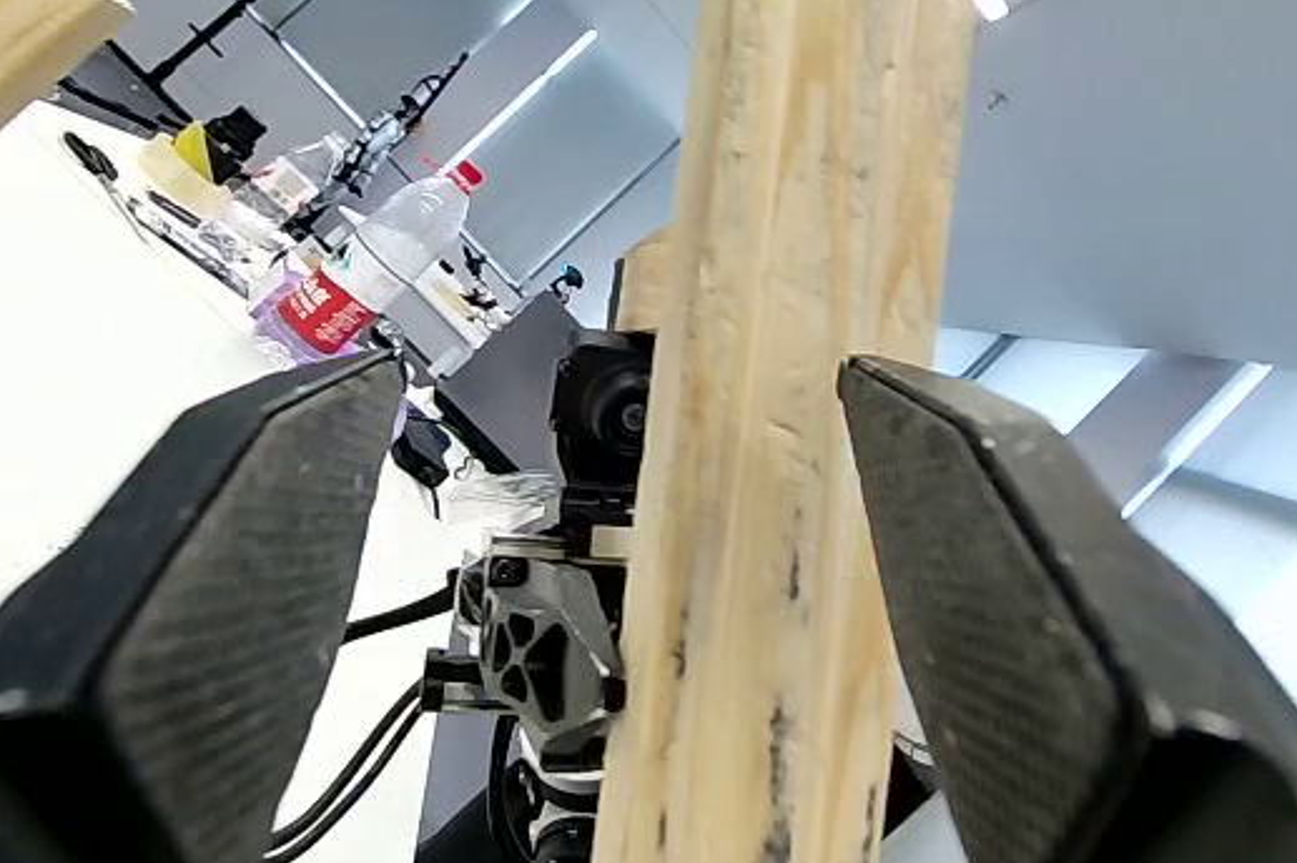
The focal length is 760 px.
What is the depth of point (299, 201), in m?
0.951
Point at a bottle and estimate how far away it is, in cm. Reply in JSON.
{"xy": [319, 312], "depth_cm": 83.6}
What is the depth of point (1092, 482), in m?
0.064
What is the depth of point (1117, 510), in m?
0.061
